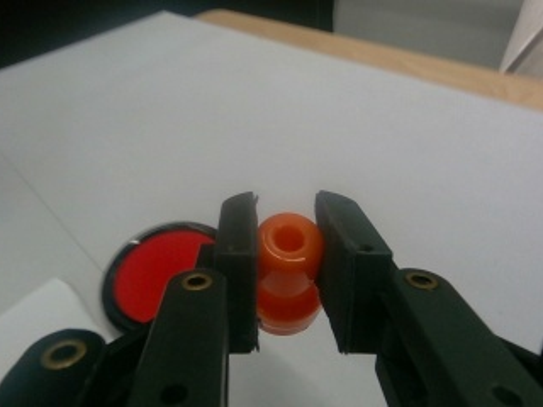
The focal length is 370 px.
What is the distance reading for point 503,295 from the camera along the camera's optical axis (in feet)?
0.571

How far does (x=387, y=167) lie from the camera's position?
0.247 m

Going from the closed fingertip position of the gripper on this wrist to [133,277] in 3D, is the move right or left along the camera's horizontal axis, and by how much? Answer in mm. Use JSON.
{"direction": "left", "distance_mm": 71}

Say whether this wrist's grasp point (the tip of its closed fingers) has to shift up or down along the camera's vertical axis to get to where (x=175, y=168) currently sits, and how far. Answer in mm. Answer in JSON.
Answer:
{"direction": "up", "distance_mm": 31}

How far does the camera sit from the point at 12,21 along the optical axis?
0.457m

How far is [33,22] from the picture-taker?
475mm

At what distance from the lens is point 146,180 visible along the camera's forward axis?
0.827 feet

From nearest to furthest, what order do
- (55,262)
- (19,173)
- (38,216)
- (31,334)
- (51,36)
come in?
1. (31,334)
2. (55,262)
3. (38,216)
4. (19,173)
5. (51,36)

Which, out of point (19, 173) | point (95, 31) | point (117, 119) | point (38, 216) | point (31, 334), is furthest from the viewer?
point (95, 31)

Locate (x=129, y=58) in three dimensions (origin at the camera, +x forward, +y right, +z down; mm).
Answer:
(409, -161, -165)

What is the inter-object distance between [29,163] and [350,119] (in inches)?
9.90

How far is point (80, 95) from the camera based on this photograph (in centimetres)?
35.2

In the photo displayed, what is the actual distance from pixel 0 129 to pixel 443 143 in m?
0.366

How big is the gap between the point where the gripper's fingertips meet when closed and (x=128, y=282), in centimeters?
10.2

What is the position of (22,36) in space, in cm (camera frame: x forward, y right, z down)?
(47.0, -33.0, -22.2)

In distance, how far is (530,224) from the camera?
20.3 cm

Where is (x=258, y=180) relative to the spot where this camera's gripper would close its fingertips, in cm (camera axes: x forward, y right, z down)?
(13.3, -1.2, -2.2)

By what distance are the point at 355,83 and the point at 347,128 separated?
7.3cm

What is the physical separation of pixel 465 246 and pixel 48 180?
272 millimetres

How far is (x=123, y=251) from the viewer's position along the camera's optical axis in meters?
0.190

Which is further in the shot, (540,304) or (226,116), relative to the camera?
(226,116)

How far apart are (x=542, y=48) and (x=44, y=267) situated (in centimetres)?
237.4

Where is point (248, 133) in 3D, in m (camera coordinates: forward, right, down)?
(0.288, -0.018, -0.055)

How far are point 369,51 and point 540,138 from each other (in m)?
0.222

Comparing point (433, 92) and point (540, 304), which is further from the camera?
point (433, 92)

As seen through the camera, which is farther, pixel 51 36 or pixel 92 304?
pixel 51 36

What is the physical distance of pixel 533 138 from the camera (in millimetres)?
259
